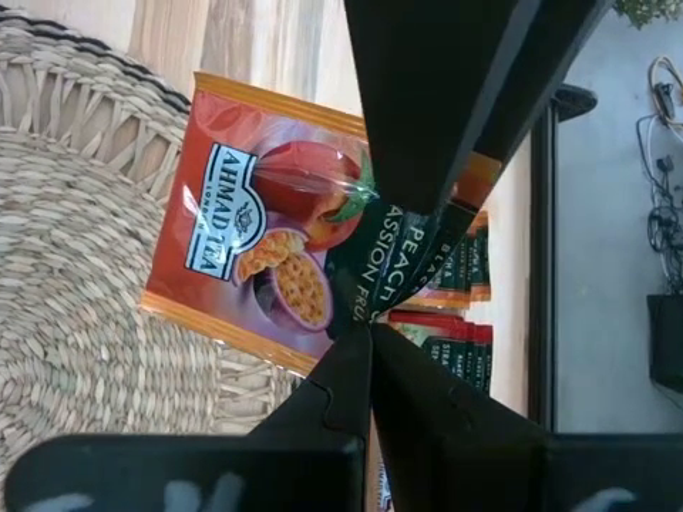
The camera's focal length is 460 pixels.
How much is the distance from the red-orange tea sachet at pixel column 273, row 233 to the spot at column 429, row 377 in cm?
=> 4.7 cm
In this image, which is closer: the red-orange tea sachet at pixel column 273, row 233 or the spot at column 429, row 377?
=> the spot at column 429, row 377
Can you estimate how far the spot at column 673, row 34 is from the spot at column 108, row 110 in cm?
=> 353.5 cm
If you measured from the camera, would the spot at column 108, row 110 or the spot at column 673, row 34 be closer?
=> the spot at column 108, row 110
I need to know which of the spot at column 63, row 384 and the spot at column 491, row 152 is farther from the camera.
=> the spot at column 63, row 384
